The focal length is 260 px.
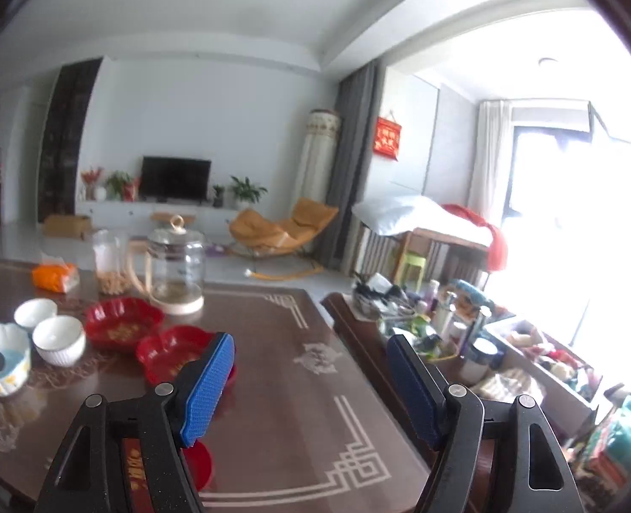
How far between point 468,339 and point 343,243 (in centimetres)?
210.4

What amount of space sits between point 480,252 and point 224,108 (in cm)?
338.5

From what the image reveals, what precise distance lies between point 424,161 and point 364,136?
2.449 ft

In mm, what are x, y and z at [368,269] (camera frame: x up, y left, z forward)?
(-124, -500, 2444)

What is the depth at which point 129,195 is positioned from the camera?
242.6 cm

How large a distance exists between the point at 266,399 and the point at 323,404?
96mm

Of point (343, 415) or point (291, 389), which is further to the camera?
point (291, 389)

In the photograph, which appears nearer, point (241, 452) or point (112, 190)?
point (241, 452)

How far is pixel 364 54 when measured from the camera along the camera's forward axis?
6.430 feet

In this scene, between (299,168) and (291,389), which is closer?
(291,389)

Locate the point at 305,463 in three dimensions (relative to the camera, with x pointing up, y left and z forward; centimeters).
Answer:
(-27.5, 1.1, 27.0)

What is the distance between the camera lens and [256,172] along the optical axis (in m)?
2.93

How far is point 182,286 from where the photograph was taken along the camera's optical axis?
55.6 centimetres

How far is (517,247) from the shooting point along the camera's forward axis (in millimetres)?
2392

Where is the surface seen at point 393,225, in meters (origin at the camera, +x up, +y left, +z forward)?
(0.219, -0.544, 1.759)

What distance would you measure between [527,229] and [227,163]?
3569 millimetres

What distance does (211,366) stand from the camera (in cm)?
8.6

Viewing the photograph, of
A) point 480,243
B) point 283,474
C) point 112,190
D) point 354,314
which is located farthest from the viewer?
point 112,190

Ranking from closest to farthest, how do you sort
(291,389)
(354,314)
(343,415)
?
(343,415)
(291,389)
(354,314)

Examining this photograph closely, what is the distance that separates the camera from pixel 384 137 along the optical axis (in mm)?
2337

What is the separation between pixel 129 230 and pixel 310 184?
2.19m

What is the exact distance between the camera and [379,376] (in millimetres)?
592

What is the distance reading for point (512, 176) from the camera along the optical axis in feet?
8.04
